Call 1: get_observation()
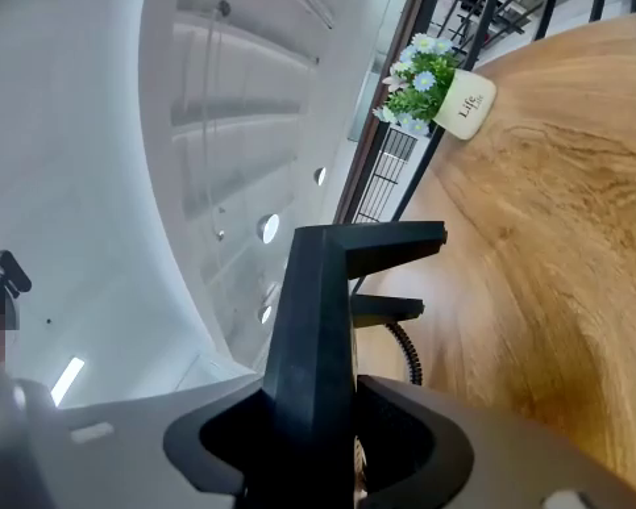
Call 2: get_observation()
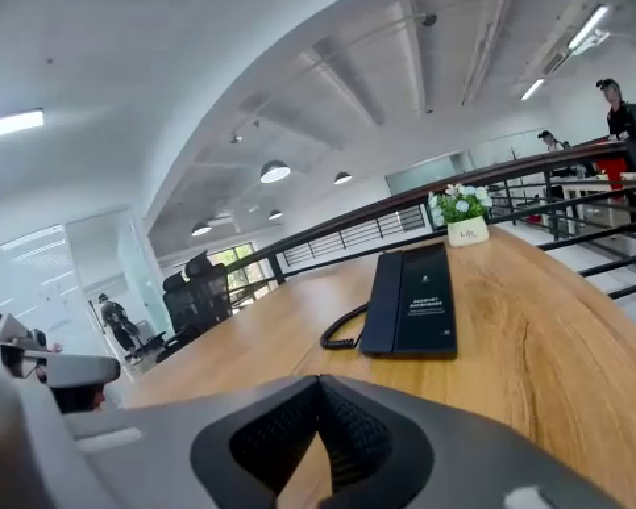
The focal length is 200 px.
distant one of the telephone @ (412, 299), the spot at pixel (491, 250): the spot at pixel (491, 250)
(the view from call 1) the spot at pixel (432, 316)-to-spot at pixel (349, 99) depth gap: 4324 millimetres
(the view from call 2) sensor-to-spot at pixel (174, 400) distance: 270 millimetres
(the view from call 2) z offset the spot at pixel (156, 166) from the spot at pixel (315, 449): 1752 millimetres
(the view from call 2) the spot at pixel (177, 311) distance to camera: 1876 millimetres
